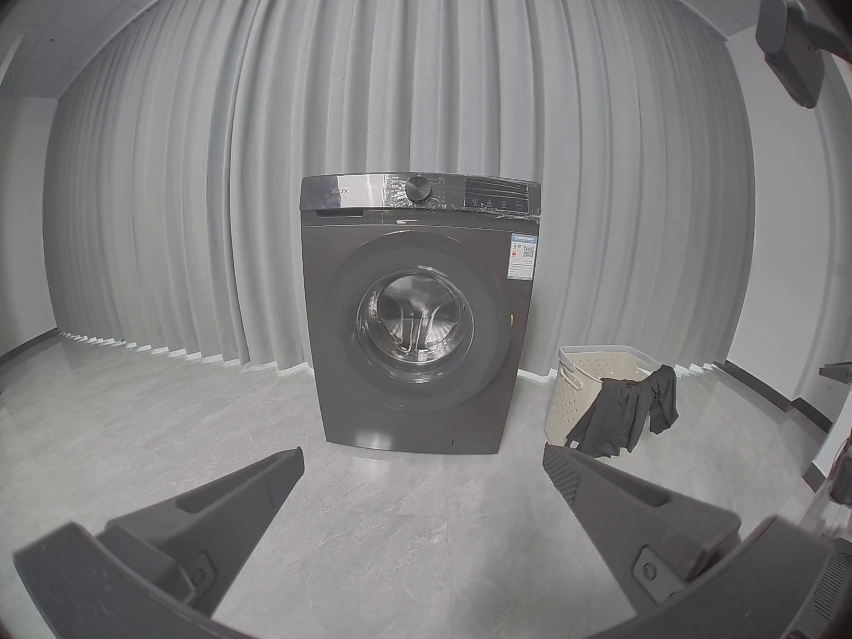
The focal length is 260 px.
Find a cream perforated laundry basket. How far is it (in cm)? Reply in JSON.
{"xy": [632, 369], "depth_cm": 81.5}
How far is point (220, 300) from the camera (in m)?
1.17
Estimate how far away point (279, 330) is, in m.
1.22
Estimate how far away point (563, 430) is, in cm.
75.6
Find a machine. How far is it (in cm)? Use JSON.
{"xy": [419, 266], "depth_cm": 58.4}
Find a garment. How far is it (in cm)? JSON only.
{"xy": [612, 421], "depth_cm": 59.4}
